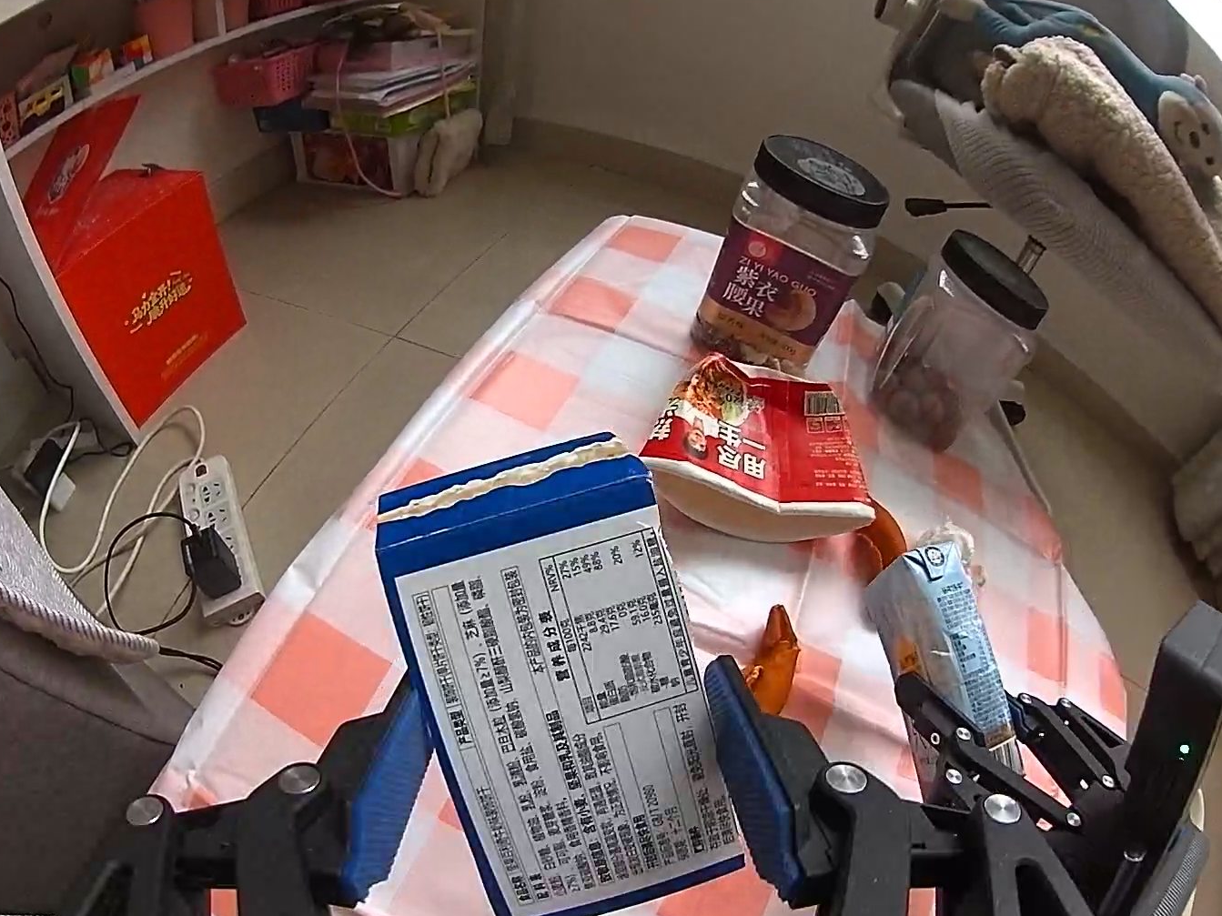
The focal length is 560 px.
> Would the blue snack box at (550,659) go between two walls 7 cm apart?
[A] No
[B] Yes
[B] Yes
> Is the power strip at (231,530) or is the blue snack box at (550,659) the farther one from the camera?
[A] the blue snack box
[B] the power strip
[B] the power strip
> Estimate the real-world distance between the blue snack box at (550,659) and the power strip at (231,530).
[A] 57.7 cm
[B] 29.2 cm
[A] 57.7 cm
